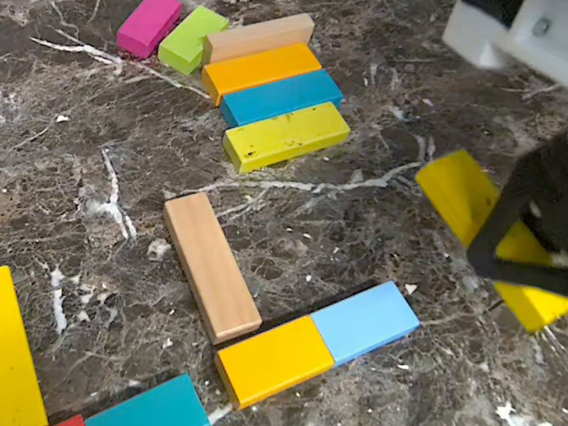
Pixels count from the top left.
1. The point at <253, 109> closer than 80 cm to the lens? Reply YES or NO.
YES
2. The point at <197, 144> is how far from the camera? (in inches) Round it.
16 in
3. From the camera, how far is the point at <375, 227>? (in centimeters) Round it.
41 cm
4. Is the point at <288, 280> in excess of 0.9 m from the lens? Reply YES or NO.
NO
